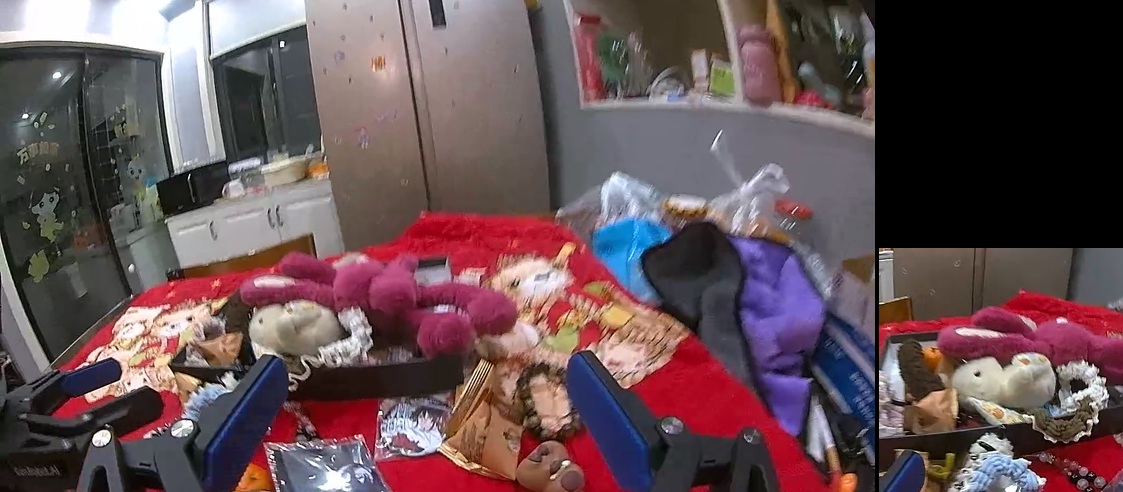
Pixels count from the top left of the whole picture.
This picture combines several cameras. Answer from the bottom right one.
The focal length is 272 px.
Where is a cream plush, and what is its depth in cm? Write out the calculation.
Pixel: (1006, 378)
Endpoints: (951, 382), (1055, 382)
Apparent size = 1055 - 951 = 104 px
True size ≈ 10.5 cm
Depth = focal length · true size / apparent size = 272 · 10.5 / 104 = 27.5 cm
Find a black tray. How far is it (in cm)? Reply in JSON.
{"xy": [1026, 444], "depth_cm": 23.6}
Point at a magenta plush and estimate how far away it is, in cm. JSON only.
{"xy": [1063, 341], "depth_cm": 29.1}
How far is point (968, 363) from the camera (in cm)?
26.6
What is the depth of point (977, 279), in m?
1.24
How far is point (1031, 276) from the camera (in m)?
1.32
